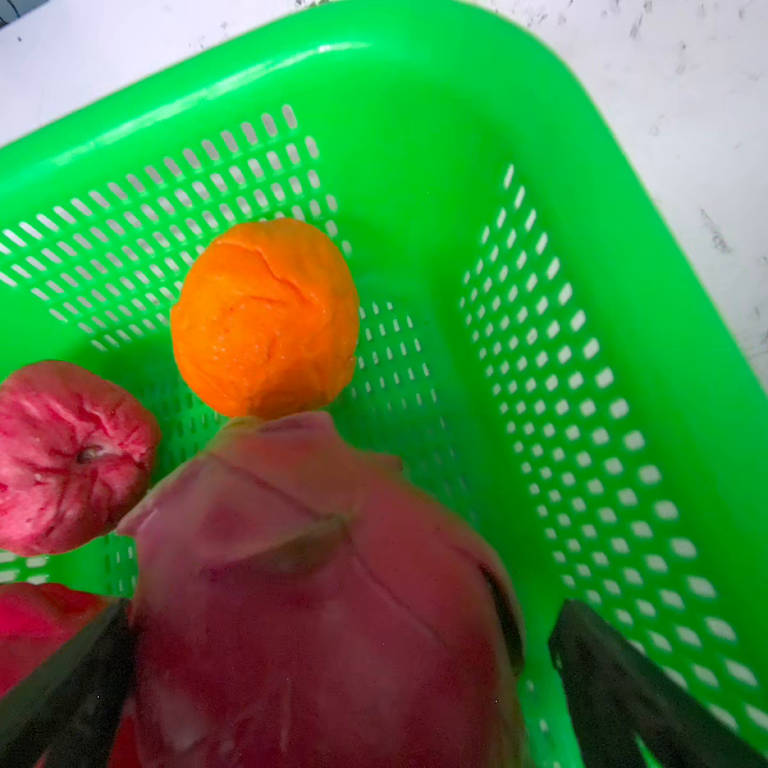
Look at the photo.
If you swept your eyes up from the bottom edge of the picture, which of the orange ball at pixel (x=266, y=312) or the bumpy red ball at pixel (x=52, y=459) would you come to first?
the bumpy red ball
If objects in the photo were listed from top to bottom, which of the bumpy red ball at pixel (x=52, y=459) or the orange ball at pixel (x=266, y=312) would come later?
the bumpy red ball
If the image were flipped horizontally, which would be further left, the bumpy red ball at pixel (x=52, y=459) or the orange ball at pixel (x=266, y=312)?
the orange ball
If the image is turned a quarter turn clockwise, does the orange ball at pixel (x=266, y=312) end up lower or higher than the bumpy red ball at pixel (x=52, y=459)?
lower
